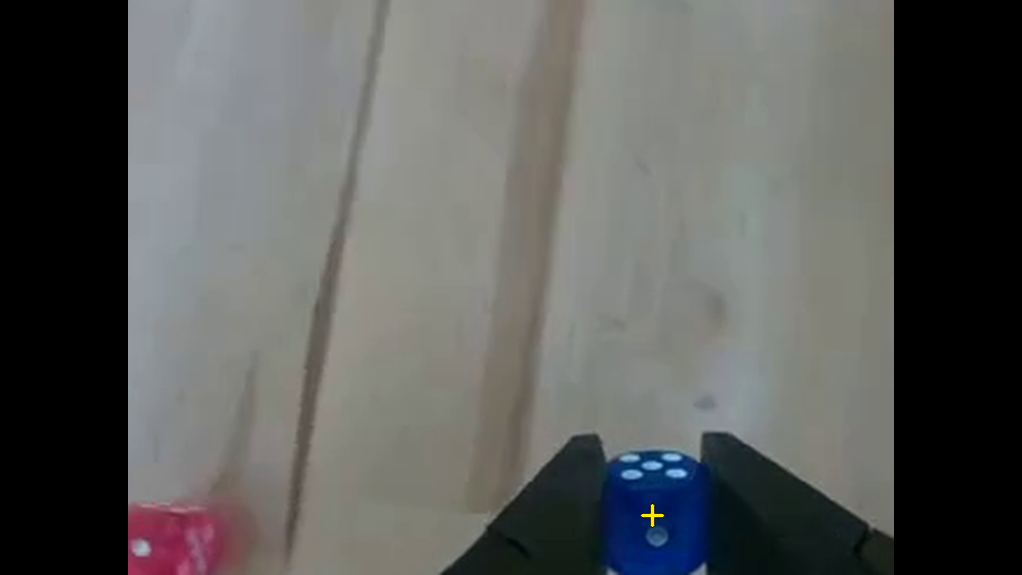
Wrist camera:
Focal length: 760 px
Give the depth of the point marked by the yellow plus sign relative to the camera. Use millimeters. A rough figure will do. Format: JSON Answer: {"result_mm": 99}
